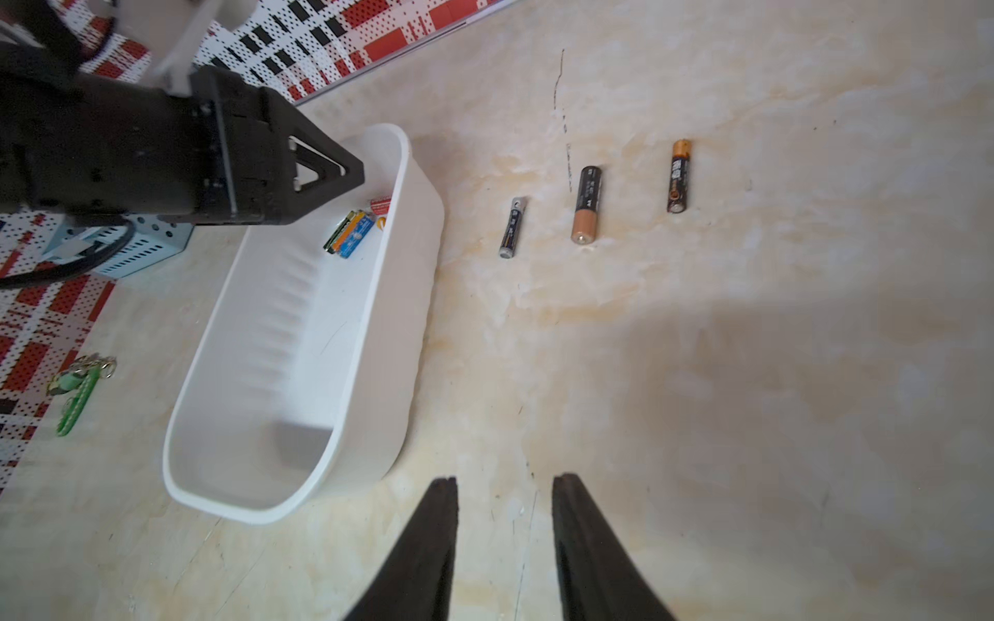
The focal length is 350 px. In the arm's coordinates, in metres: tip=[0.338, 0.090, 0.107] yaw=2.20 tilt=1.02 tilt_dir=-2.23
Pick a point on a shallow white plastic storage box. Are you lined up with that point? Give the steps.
Shallow white plastic storage box: at (410, 301)
Going straight down, the gripper lands at: (581, 506)
Offset right in the image ≈ -0.092 m
Offset up in the image ≈ 0.110 m
Image right, in the arm's axes = (cos(yaw), sin(yaw)) = (cos(2.20), sin(2.20)) = (-0.589, 0.808)
Image up, in the arm's axes = (-sin(yaw), cos(yaw)) = (-0.808, -0.589)
Move = offset right × image right + offset up × image up = -0.092 × (-0.589, 0.808) + 0.110 × (-0.808, -0.589) = (-0.035, -0.139) m
Target = tip + move = (0.338, 0.090) + (-0.035, -0.139) = (0.303, -0.049) m
Distance to move = √((-0.035)² + (-0.139)²) = 0.143 m
Lined up (within 0.02 m)? 0.143 ≥ 0.02, so no
